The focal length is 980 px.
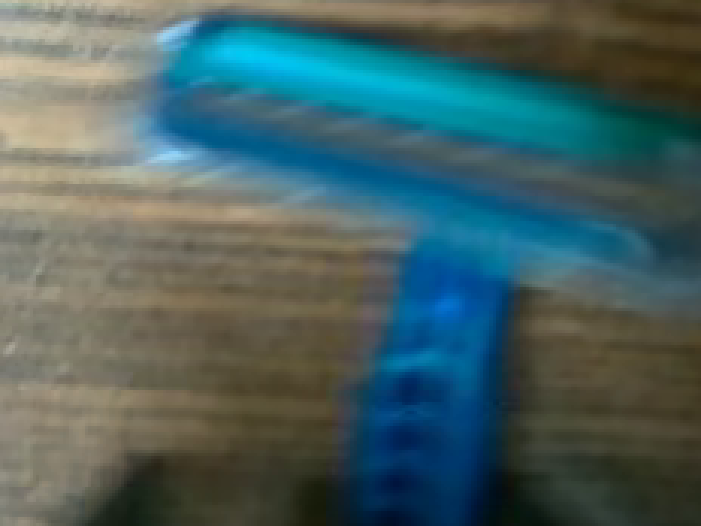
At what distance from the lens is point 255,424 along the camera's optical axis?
0.10m

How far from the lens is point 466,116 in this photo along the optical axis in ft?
0.26

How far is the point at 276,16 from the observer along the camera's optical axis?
80mm

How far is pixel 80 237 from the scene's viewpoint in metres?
0.09

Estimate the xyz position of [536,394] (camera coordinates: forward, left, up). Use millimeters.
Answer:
(98, -18, -13)

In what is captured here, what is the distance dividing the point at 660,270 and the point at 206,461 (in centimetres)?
4.7

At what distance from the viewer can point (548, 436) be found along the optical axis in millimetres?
100

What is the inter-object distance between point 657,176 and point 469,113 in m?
0.02

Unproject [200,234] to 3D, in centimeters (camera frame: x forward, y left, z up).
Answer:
(8.9, 1.4, 0.3)

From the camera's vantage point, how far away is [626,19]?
8.2cm

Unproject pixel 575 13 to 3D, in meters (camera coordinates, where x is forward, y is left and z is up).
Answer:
(0.081, -0.019, 0.021)

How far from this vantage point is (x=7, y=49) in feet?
0.26

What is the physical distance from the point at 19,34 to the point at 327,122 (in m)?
0.03

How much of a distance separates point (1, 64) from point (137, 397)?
35mm

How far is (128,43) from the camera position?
0.265 feet

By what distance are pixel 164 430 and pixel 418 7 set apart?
0.158 feet

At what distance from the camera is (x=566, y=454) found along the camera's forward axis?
0.10m
